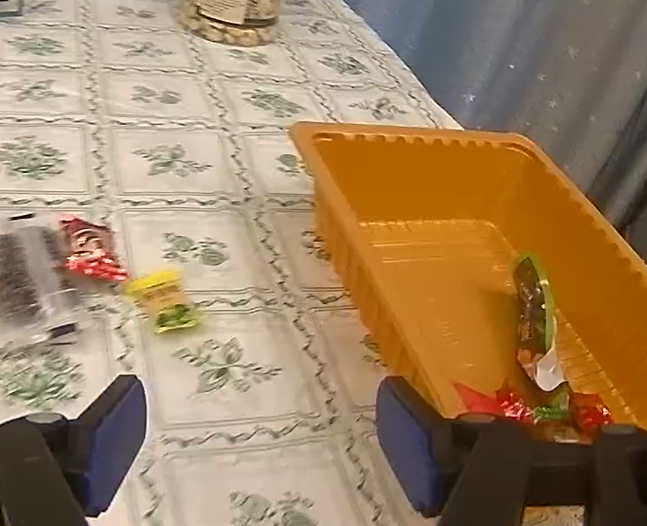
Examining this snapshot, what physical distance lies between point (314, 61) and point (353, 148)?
0.803 ft

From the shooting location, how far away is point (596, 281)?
0.430 metres

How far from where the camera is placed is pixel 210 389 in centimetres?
32.1

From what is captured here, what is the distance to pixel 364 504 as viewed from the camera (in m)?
0.297

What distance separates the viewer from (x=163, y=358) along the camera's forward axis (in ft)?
1.068

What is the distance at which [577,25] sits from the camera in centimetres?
120.0

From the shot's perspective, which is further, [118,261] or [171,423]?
[118,261]

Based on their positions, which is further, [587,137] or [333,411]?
[587,137]

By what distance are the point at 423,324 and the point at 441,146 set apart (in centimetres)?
13.5

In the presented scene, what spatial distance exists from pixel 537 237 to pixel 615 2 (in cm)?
95.1

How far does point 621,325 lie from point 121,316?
318 mm

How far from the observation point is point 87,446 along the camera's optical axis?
0.309 ft

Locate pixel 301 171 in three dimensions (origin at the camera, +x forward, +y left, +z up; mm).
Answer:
(487, 17, 68)

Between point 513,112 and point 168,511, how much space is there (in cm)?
124.1

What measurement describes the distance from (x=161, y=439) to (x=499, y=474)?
0.233 m

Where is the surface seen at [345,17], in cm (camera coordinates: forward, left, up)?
(77.2, -3.1, 30.3)

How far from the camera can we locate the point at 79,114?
17.81 inches

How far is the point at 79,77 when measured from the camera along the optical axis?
49.3 cm

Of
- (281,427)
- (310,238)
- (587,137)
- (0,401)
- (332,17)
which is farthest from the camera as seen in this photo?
(587,137)

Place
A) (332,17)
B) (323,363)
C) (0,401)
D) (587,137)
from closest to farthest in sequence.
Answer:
(0,401) → (323,363) → (332,17) → (587,137)

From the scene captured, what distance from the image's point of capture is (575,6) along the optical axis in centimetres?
116.3

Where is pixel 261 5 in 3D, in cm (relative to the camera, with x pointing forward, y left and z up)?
(60.0, 5.7, 25.0)

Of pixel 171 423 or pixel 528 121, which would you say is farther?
pixel 528 121
